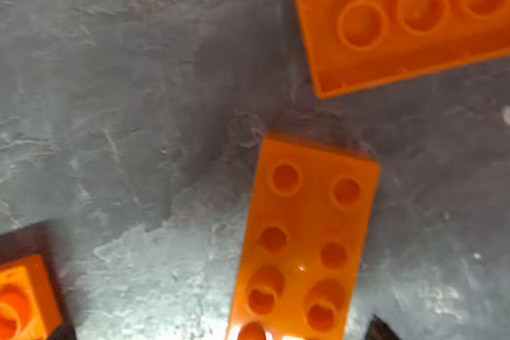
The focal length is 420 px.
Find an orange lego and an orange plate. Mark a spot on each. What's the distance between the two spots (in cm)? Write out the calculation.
Orange lego: at (317, 184), depth ≈ 11.4 cm
Orange plate: at (455, 1), depth ≈ 11.2 cm
Offset in the image plane ≈ 5.8 cm
Depth offset = 11.4 - 11.2 = 0.2 cm
Straight-line distance = sqrt(offset in the image plane^2 + depth offset^2) = sqrt(5.8^2 + 0.2^2) = 5.8 cm
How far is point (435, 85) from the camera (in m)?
0.126
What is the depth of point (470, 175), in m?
0.126
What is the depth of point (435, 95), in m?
0.126
